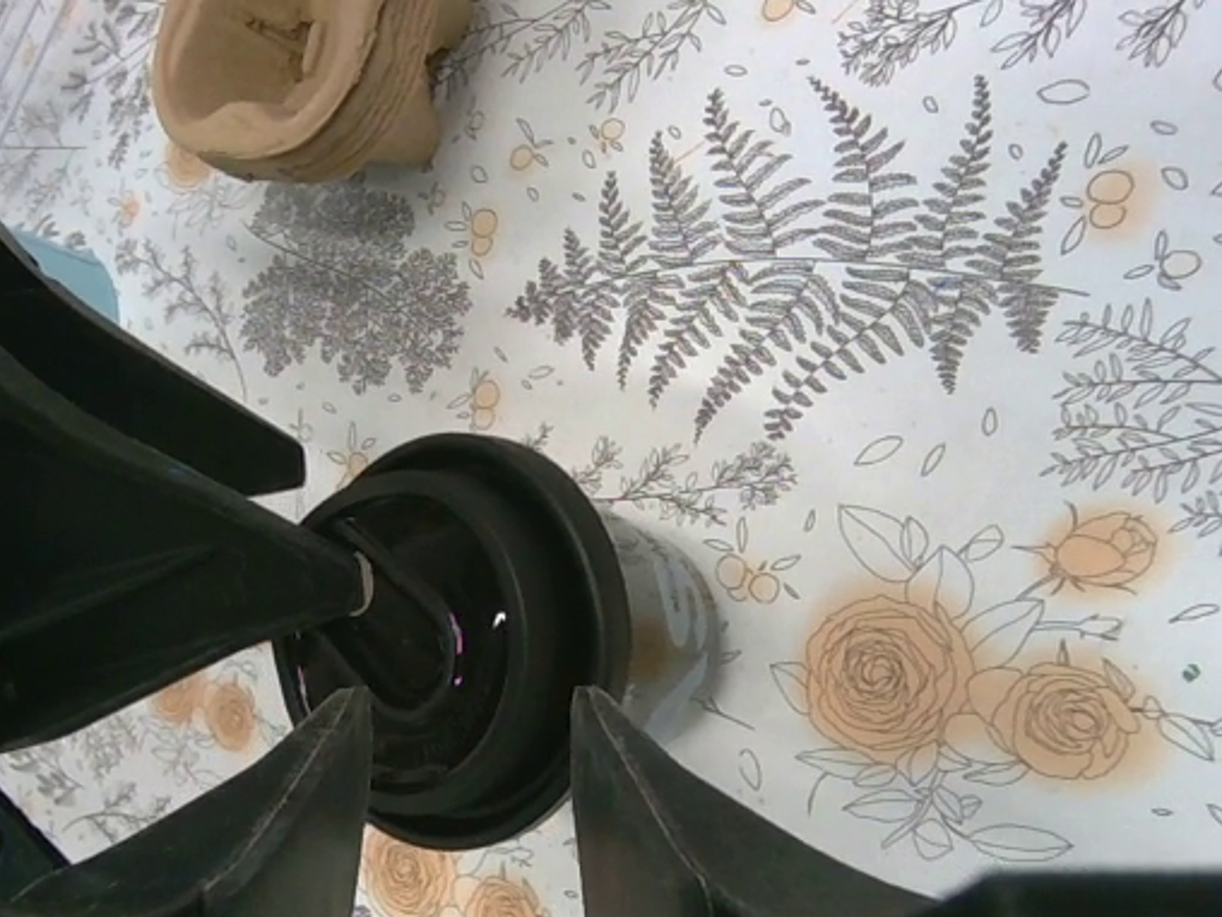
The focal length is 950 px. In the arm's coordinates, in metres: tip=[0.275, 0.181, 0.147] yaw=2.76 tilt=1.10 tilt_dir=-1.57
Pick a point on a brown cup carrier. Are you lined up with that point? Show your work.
Brown cup carrier: at (345, 102)
Going straight down, the gripper lands at: (770, 698)
Error right in the picture ≈ -0.097 m
Error up in the picture ≈ 0.175 m
Picture right, in the arm's axes = (cos(yaw), sin(yaw)) = (cos(2.76), sin(2.76)) = (-0.928, 0.372)
Picture up, in the arm's axes = (-sin(yaw), cos(yaw)) = (-0.372, -0.928)
Move = error right × picture right + error up × picture up = -0.097 × (-0.928, 0.372) + 0.175 × (-0.372, -0.928) = (0.025, -0.198) m
Target = tip + move = (0.275, 0.181) + (0.025, -0.198) = (0.300, -0.017) m
Length of the move = √(0.025² + (-0.198)²) = 0.200 m
Lined up (within 0.02 m)? 0.200 ≥ 0.02, so no
